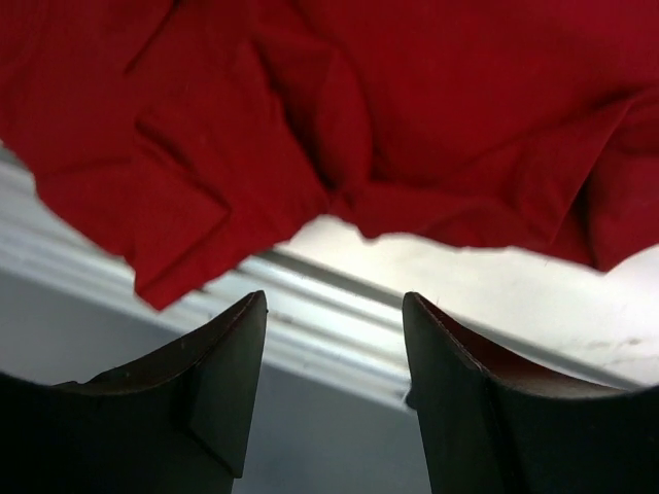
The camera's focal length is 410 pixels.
- I need the depth offset of the point at (411,396) relative to the point at (367,216), please.
(1) 4.9 inches (2) 2.4 inches
- (1)
- Could you check which is nearer to the camera, the point at (613,477) or the point at (567,283)?
(1) the point at (613,477) (2) the point at (567,283)
- (1)
- what's the real distance the point at (370,291) to the point at (227,240)
(1) 4.2 inches (2) 0.7 inches (3) 1.3 inches (4) 2.4 inches
- (1)
- Depth reading at the point at (227,240)?
(1) 17.0 inches (2) 10.9 inches
- (2)
- Which is closest to the camera between the point at (238,153) and the point at (370,291)?
(1) the point at (238,153) (2) the point at (370,291)
- (1)
